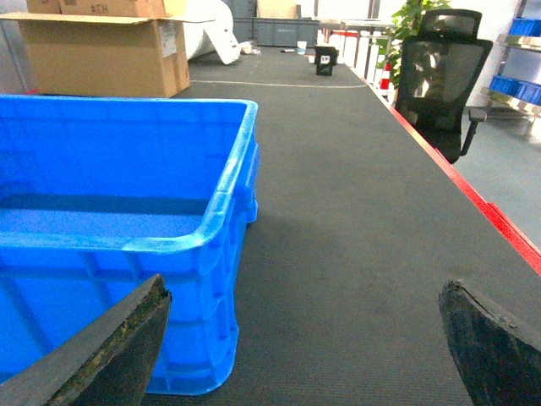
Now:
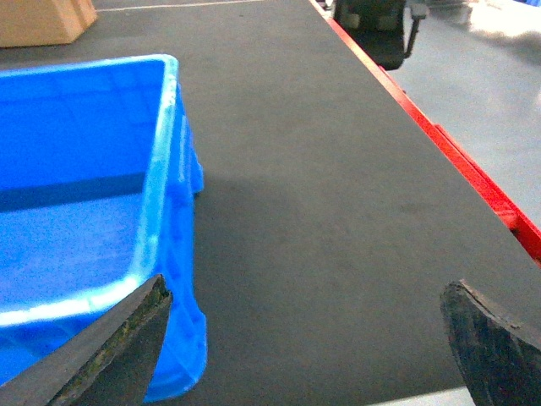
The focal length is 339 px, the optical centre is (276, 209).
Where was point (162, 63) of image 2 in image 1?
[245, 105]
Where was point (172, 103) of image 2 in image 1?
[249, 130]
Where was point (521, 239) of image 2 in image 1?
out of view
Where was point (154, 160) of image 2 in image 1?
[228, 166]
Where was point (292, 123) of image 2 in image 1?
[346, 183]
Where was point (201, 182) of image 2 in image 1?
[255, 215]
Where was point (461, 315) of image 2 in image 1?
on the gripper
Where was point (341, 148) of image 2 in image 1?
[390, 209]
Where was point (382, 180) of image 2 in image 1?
[429, 242]
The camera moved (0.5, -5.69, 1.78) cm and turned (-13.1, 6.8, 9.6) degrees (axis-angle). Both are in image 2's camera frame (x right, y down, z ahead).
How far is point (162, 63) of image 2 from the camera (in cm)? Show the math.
Same point in image 1: (245, 105)
Lens distortion: small
With the camera's turn undone = (245, 105) rotated by (13.1, -6.8, -9.6) degrees = (172, 20)
Disparity in y = 20 - 63 = -43 px
Pixels from centre = 20 - 209 = -189 px
Depth = (focal length * move down - pixels from centre * move ahead) / disparity = (339 * (-5.69) - (-189) * 1.78) / (-43) = (-1928.91 - (-336.42)) / (-43) = -1592.49 / (-43) = 37.0 cm
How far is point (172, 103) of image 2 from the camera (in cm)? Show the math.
Same point in image 1: (249, 130)
Lens distortion: small
With the camera's turn undone = (249, 130) rotated by (13.1, -6.8, -9.6) degrees = (183, 50)
Disparity in y = 50 - 103 = -53 px
Pixels from centre = 50 - 209 = -159 px
Depth = (focal length * move down - pixels from centre * move ahead) / disparity = (339 * (-5.69) - (-159) * 1.78) / (-53) = (-1928.91 - (-283.02)) / (-53) = -1645.89 / (-53) = 31.1 cm
